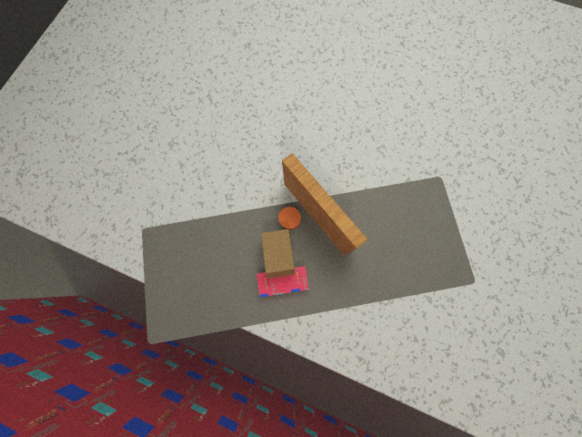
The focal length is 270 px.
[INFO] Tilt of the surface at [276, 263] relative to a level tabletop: 13°
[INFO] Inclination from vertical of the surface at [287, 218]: 90°
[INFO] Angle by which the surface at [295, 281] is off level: 0°
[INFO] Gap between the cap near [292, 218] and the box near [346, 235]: 1.5 cm
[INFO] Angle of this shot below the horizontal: 77°
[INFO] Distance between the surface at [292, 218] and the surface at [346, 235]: 14.2 cm
